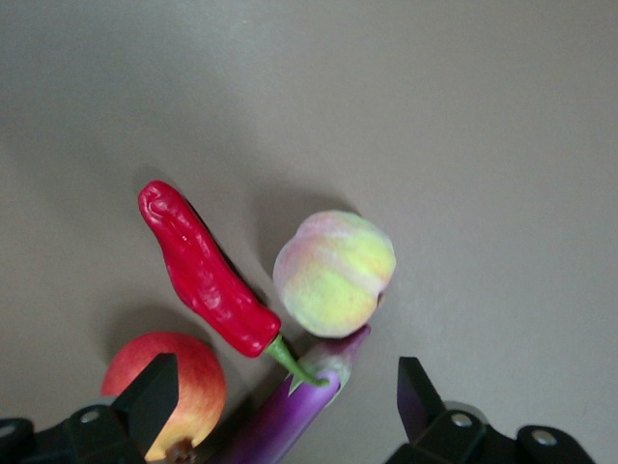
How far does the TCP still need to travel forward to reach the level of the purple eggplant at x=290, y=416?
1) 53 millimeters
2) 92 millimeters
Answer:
2
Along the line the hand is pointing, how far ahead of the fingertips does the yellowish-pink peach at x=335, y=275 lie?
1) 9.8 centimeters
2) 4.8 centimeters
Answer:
2
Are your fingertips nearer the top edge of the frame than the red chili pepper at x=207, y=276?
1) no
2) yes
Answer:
1
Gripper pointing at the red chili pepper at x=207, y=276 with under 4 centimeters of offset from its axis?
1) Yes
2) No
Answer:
2
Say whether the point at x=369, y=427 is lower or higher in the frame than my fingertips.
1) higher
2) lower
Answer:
2
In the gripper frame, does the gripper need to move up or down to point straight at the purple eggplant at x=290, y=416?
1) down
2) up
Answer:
1
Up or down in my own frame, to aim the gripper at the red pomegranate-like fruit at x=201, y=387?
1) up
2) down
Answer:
2
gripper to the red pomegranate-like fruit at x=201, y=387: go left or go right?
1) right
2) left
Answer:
2
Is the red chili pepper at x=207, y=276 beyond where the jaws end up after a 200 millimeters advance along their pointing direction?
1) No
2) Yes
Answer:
1
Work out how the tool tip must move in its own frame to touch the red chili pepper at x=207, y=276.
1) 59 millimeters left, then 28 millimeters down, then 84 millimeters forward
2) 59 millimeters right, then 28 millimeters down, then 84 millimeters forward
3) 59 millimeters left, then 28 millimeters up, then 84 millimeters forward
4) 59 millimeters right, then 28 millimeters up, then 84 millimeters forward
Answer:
3
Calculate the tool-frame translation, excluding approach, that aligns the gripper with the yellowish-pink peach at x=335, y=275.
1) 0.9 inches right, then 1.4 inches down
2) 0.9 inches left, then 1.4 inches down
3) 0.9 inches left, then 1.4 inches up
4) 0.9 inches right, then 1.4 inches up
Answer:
4
